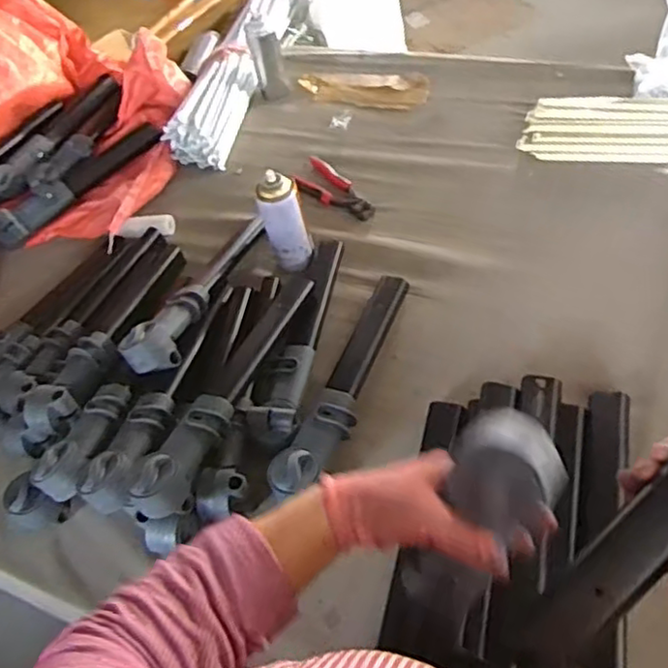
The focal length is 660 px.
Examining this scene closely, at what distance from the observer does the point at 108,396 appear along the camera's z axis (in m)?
0.899

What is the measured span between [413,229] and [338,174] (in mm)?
201

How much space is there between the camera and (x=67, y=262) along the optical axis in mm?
1207

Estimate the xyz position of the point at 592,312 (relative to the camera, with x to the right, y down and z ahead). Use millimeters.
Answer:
(371, -31, 949)

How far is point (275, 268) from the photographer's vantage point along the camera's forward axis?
115.6 cm

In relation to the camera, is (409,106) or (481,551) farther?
(409,106)

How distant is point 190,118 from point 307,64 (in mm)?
338

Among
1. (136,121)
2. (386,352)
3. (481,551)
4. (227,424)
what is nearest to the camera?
(481,551)

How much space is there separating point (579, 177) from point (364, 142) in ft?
1.330

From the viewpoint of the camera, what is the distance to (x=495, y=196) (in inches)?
45.33

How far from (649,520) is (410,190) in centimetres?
83.2

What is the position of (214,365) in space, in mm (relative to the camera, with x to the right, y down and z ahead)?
(-168, 44, 932)

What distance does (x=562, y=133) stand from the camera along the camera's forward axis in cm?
116.7

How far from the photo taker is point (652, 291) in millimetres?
942

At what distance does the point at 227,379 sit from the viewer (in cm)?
90.1

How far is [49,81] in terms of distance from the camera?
4.699 feet

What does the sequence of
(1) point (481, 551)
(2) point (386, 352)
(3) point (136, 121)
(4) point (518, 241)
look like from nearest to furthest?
(1) point (481, 551) < (2) point (386, 352) < (4) point (518, 241) < (3) point (136, 121)

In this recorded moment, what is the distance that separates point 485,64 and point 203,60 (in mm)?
618

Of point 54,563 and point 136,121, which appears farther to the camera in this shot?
point 136,121

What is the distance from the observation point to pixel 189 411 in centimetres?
83.7

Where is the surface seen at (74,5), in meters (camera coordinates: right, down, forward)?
(-0.646, -0.817, 1.645)

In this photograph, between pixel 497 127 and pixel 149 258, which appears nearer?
pixel 149 258

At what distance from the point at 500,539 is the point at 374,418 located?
444mm
